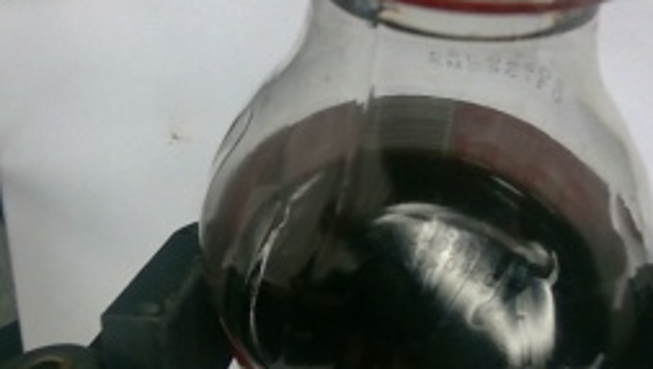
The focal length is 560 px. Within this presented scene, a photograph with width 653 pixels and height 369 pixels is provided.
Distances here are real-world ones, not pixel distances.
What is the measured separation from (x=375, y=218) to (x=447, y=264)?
1.0 cm

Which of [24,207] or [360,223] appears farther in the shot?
[24,207]

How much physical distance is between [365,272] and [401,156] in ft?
0.047

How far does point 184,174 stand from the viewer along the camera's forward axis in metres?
0.271

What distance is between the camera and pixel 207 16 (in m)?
0.371

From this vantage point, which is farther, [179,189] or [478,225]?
[179,189]

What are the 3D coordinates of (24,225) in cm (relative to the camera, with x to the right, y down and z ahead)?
(-13.5, 1.9, 25.7)

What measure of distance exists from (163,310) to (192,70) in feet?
0.901

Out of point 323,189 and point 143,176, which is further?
point 143,176

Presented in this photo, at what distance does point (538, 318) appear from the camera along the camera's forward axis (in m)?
0.066

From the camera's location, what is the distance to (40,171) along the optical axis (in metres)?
0.281

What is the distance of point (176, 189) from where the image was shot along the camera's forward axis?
26.4 cm

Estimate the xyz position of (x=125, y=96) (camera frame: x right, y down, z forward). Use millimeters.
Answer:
(-110, -48, 318)

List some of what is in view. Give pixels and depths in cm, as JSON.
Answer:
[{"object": "bottle", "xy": [419, 298], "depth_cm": 6.5}]

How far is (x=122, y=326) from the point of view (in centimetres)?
7.2

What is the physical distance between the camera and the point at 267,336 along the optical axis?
71 mm

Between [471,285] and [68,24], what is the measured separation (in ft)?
1.248

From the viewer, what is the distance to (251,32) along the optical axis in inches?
13.94
